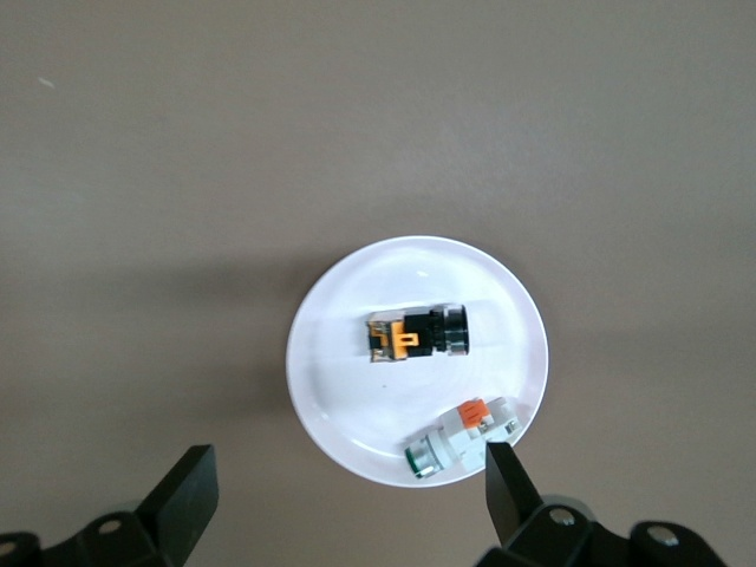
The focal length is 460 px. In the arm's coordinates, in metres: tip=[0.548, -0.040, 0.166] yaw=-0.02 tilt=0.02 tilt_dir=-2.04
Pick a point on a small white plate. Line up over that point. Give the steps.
Small white plate: pixel (360, 408)
Going straight down, the gripper lands at: (365, 335)
Error right in the picture: about -0.005 m
Error up in the picture: about -0.056 m
Picture right, in the arm's axes = (cos(yaw), sin(yaw)) = (cos(-0.02), sin(-0.02)) = (1.000, -0.020)
Picture up, in the arm's axes = (-sin(yaw), cos(yaw)) = (0.020, 1.000)
Move = error right * picture right + error up * picture up = -0.005 * (1.000, -0.020) + (-0.056) * (0.020, 1.000) = (-0.006, -0.056) m
New position = tip + move = (0.548, -0.040) + (-0.006, -0.056) = (0.542, -0.096) m
Distance to move = sqrt((-0.006)^2 + (-0.056)^2) = 0.056 m
Lined up already (within 0.02 m)? 0.056 >= 0.02, so no
